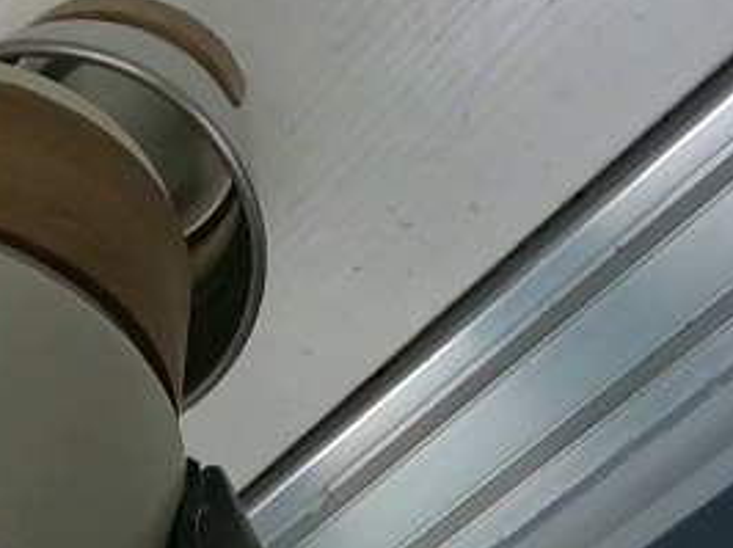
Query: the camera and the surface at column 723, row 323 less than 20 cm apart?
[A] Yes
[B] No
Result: B
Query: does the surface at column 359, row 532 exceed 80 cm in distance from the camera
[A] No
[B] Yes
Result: A
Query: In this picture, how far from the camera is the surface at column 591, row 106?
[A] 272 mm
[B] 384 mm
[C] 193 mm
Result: A
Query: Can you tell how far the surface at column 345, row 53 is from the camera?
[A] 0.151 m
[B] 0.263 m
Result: B
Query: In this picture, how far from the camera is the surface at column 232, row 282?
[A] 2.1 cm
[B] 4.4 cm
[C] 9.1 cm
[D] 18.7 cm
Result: D
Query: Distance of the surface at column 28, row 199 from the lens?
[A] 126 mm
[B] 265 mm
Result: A
